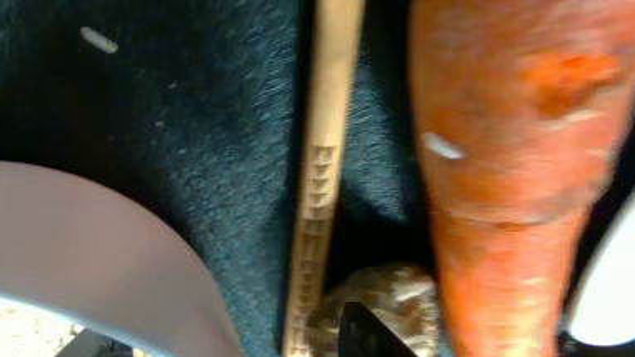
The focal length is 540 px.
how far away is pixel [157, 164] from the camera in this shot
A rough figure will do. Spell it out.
One hundred eleven millimetres.

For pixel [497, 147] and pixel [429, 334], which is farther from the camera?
Pixel [429, 334].

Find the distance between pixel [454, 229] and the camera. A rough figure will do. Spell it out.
One hundred four millimetres.

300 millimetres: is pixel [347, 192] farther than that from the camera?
Nope.

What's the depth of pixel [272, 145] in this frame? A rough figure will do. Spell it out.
One hundred thirteen millimetres.

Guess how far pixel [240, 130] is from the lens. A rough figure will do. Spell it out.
One hundred ten millimetres.

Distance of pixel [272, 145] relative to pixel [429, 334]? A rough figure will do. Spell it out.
Fifty-five millimetres.

